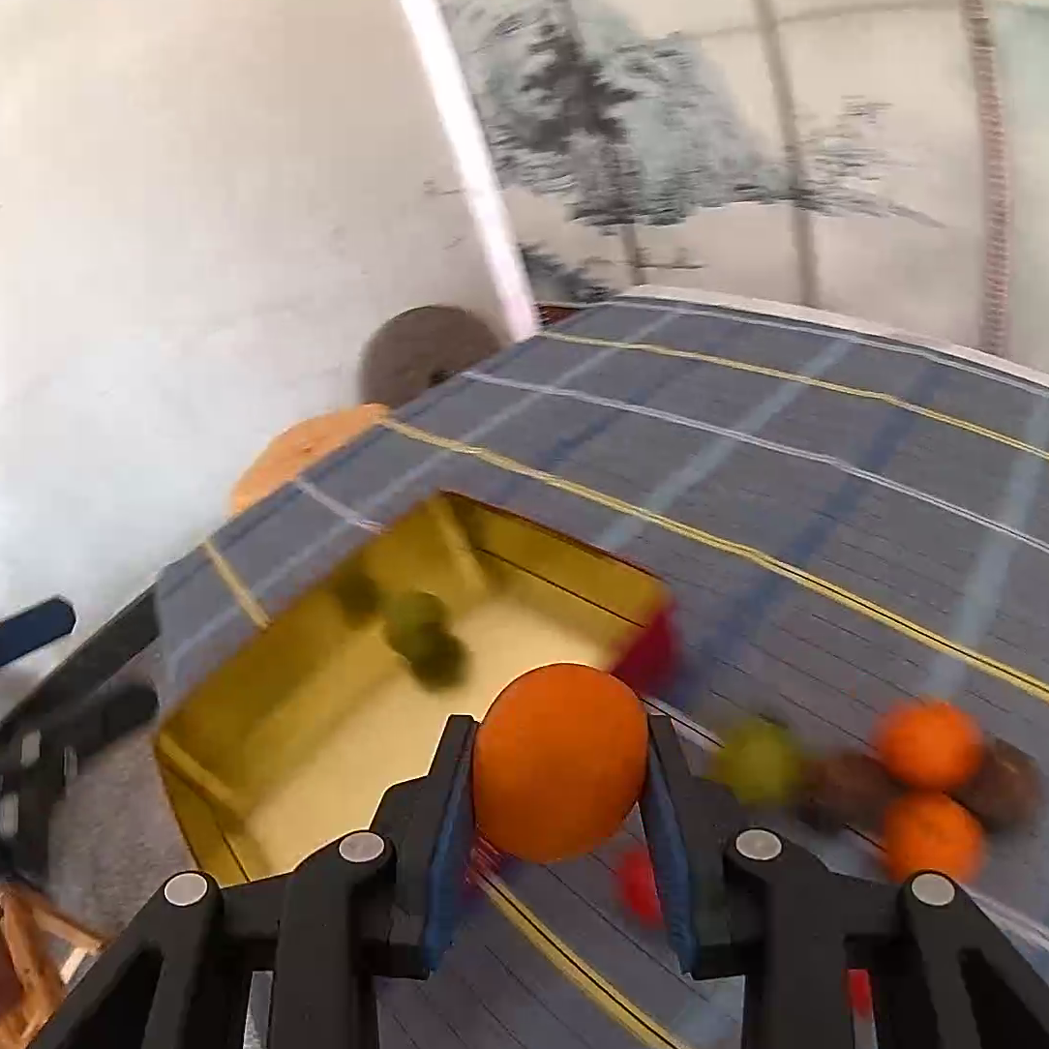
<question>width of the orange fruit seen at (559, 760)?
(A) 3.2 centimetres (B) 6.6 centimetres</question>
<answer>(A)</answer>
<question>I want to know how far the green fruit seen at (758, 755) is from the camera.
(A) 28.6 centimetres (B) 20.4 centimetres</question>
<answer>(B)</answer>
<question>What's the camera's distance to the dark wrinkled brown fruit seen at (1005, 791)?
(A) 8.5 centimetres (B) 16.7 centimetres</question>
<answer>(B)</answer>
